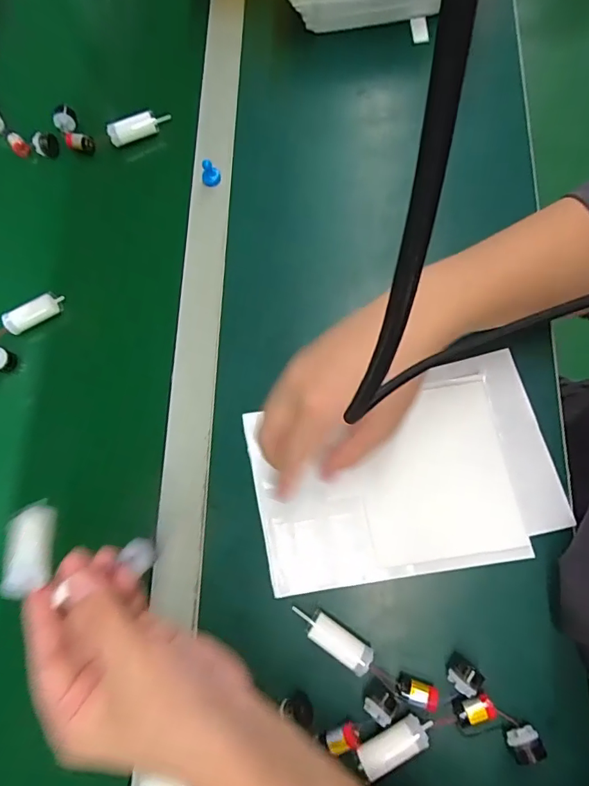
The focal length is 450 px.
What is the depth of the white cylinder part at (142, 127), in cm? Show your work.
Edge pixels: (108, 137), (170, 115)
Physical size ≈ 7.1 cm
Size in the image = √((170 - 108)² + (137 - 115)²) = 66 px
Depth = focal length · physical size / size in the image = 450 · 7.1 / 66 = 48.4 cm
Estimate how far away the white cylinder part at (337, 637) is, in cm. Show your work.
Edge pixels: (292, 606), (371, 666)
Physical size ≈ 7.5 cm
Size in the image = √((371 - 292)² + (666 - 606)²) = 99 px
Depth = focal length · physical size / size in the image = 450 · 7.5 / 99 = 34.1 cm
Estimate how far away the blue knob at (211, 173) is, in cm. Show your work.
Edge pixels: (209, 160), (210, 188)
Physical size ≈ 2.8 cm
Size in the image = √((210 - 209)² + (188 - 160)²) = 28 px
Depth = focal length · physical size / size in the image = 450 · 2.8 / 28 = 45.0 cm
